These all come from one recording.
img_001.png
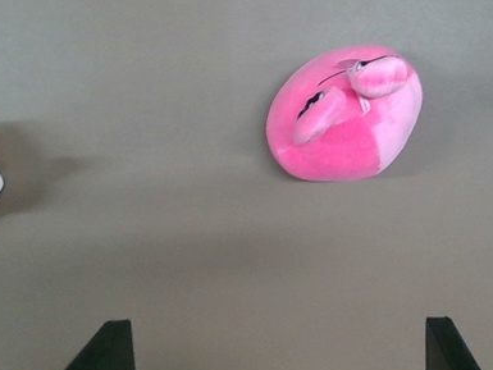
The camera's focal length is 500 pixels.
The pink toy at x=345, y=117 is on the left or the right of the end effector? Right
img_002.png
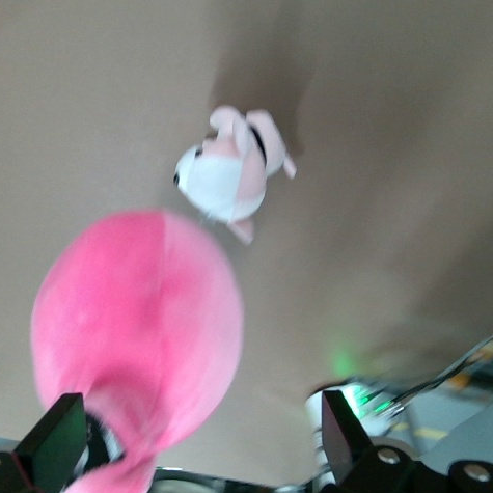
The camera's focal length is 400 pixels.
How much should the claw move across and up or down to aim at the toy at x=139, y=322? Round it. Left 4 centimetres, up 1 centimetre
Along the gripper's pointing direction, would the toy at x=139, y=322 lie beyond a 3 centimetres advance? Yes
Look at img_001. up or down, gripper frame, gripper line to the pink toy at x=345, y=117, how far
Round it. Up 5 centimetres
